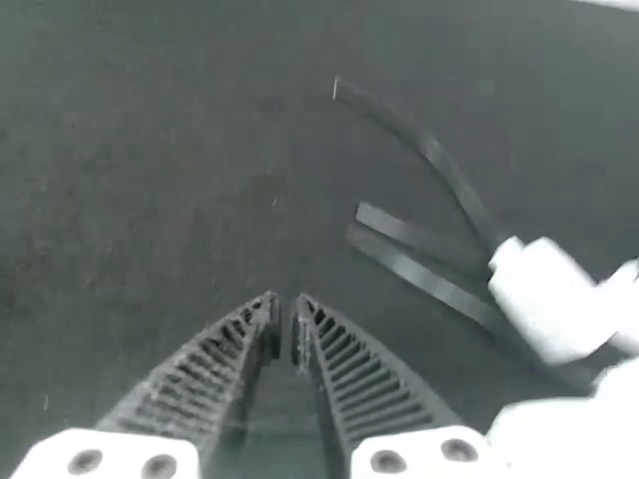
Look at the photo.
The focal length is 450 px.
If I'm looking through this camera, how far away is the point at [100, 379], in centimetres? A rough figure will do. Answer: 19 centimetres.
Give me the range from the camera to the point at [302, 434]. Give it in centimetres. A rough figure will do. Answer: 18 centimetres.
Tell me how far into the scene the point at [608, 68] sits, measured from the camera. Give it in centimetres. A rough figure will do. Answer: 31 centimetres.
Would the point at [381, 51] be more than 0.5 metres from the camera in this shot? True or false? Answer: False.
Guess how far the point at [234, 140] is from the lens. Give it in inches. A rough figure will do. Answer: 10 inches.
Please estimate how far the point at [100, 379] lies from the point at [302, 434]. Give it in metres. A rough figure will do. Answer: 0.08 metres.
